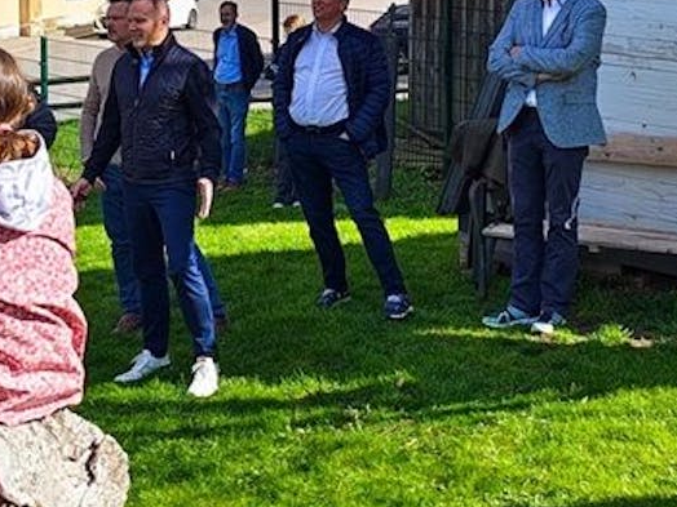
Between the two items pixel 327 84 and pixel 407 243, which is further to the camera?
pixel 407 243

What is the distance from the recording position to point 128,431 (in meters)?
7.56

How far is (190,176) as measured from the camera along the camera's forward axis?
8.09 metres

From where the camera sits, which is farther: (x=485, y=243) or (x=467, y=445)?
(x=485, y=243)

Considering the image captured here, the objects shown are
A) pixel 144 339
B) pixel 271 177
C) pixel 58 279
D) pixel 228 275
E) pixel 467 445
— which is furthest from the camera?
pixel 271 177

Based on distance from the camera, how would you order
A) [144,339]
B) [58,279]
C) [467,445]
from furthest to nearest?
[144,339], [467,445], [58,279]

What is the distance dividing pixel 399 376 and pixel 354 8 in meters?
35.6

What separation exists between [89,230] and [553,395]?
5.39m

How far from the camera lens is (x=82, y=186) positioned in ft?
26.5

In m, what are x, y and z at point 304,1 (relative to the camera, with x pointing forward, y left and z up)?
(46.49, 0.91, 6.69)

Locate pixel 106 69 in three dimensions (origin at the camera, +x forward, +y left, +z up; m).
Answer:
(8.99, 1.20, 0.96)

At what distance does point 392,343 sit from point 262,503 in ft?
7.28

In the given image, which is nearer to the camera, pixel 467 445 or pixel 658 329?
pixel 467 445

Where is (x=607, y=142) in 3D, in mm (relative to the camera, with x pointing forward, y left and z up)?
(9774, -1460, 611)

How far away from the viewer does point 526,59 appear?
339 inches

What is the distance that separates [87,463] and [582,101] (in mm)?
4427

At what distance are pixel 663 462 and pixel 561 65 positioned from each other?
2.30 m

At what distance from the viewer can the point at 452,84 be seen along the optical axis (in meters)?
15.3

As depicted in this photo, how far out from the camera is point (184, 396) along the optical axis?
315 inches

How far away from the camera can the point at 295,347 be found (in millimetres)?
8782

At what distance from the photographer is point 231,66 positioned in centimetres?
1521

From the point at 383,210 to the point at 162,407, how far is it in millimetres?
5470

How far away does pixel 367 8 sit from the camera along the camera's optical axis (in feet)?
146
